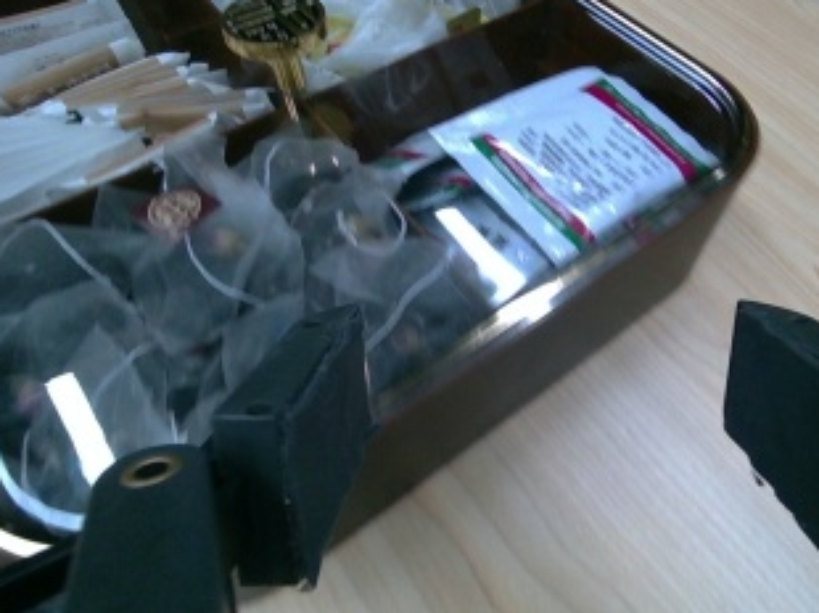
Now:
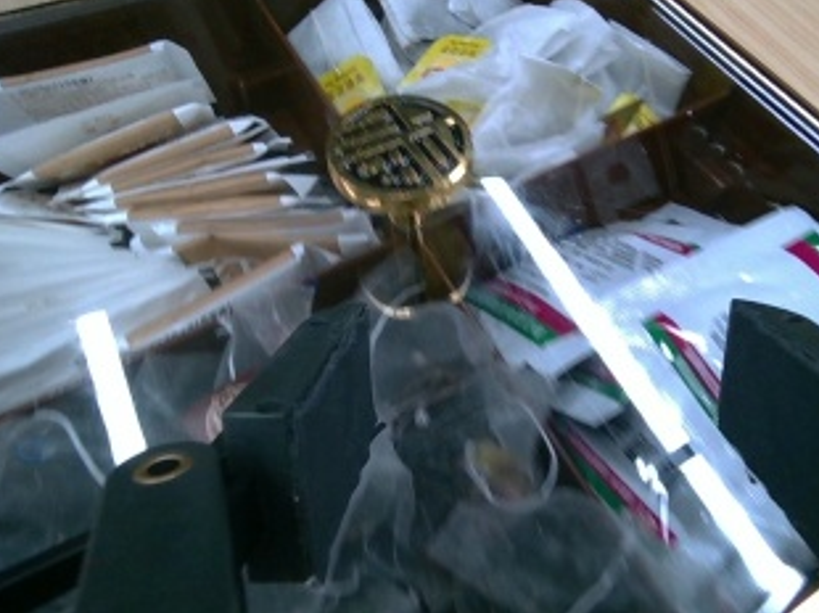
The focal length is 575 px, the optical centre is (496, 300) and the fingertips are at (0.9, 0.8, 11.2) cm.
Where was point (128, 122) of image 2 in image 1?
[71, 56]
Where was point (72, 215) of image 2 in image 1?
[32, 114]
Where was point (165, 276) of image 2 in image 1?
[110, 137]
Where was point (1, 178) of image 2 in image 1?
out of view
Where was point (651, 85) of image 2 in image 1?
[492, 2]
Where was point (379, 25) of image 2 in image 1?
out of view
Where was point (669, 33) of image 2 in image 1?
out of view
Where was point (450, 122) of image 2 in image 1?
[309, 3]
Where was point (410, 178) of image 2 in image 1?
[280, 35]
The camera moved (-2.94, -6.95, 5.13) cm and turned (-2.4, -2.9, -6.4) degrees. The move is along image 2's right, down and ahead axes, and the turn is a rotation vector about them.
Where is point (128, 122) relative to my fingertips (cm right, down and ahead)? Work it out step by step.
Match in image 1: (71, 56)
Lens distortion: small
Without the rotation = (71, 56) rotated by (2.4, 2.9, 6.4) degrees = (137, -8)
Parallax in y = -8 − 122 = -130 px
Pixels from centre = -8 − 300 = -308 px
Depth = (focal length × move down − pixels from centre × move ahead) / parallax = (575 × (-6.95) − (-308) × 5.13) / (-130) = (-3996.25 − (-1580.04)) / (-130) = -2416.21 / (-130) = 18.6 cm
Right of the camera ≈ -12.1 cm
Down from the camera ≈ -5.8 cm
From the fingertips = (right, down, depth) − fingertips = (-12.1, -5.8, 18.6) − (0.9, 0.8, 11.2) = (-13.0, -6.6, 7.4) cm
Is that point where the fingertips would close? no
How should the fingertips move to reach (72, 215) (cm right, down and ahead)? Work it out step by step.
Match in image 1: (32, 114)
Lens distortion: small
Without the rotation = (32, 114) rotated by (2.4, 2.9, 6.4) degrees = (95, 46)
Parallax in y = 46 − 215 = -169 px
Pixels from centre = 46 − 300 = -254 px
Depth = (focal length × move down − pixels from centre × move ahead) / parallax = (575 × (-6.95) − (-254) × 5.13) / (-169) = (-3996.25 − (-1303.02)) / (-169) = -2693.23 / (-169) = 15.9 cm
Right of the camera = (x − centre x) × depth / focal length = (72 − 496) × 15.9 / 575 = -11.7 cm
Down from the camera = (y − centre y) × depth / focal length = (215 − 300) × 15.9 / 575 = -2.4 cm
From the fingertips = (right, down, depth) − fingertips = (-11.7, -2.4, 15.9) − (0.9, 0.8, 11.2) = (-12.6, -3.2, 4.7) cm
Is that point where the fingertips would close? no
